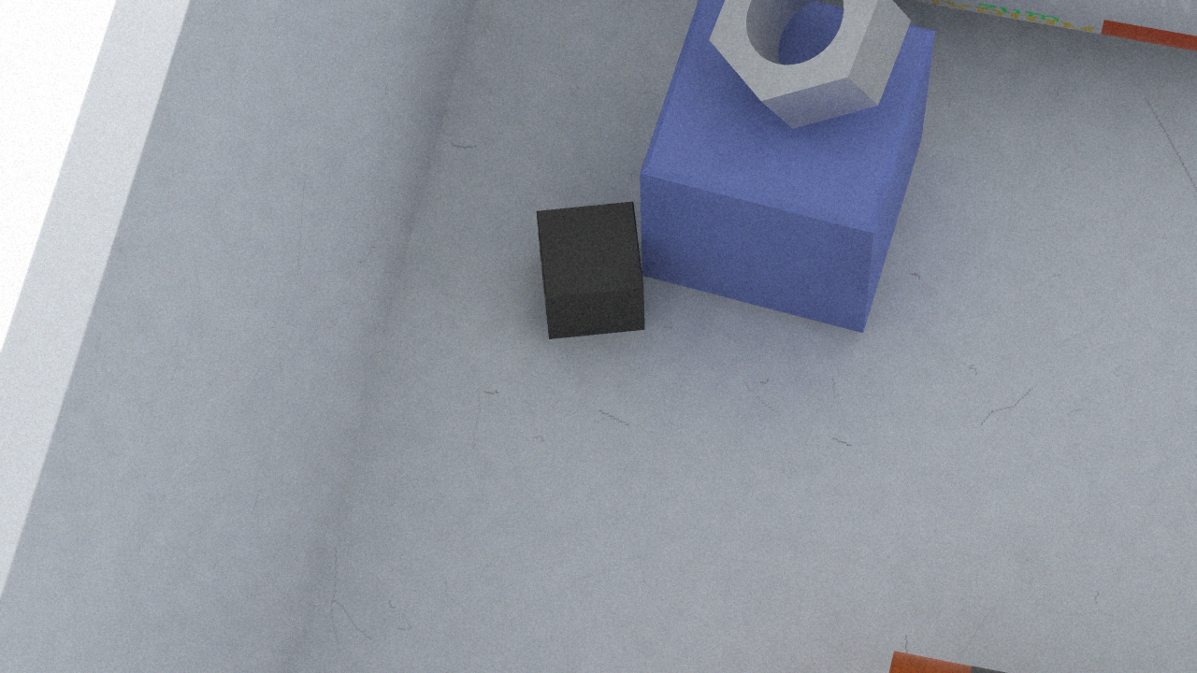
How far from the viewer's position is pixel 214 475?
1.968ft

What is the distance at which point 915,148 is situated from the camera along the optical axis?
0.744m

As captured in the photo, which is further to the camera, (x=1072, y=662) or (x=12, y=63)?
(x=12, y=63)

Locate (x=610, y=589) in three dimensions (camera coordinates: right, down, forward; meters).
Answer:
(0.002, 0.052, 0.711)

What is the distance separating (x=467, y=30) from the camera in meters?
0.768

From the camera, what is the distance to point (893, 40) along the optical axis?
69.0 centimetres

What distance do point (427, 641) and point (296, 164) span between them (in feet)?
0.426

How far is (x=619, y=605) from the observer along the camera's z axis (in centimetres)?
71.0

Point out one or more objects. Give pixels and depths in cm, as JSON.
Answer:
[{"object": "nut", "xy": [822, 77], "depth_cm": 68.0}, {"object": "block", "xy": [777, 180], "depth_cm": 69.6}]

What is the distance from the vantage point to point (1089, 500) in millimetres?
717

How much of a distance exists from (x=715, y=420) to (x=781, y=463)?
0.017 meters

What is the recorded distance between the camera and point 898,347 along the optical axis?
73.3cm

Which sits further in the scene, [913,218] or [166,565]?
[913,218]

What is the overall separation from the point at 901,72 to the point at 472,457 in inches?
4.71

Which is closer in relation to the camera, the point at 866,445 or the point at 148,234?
the point at 148,234

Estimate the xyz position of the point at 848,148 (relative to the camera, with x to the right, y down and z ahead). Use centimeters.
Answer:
(5.0, -3.8, 69.9)

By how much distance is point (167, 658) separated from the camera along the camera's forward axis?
1.938 feet

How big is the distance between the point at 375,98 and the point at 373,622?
0.109m
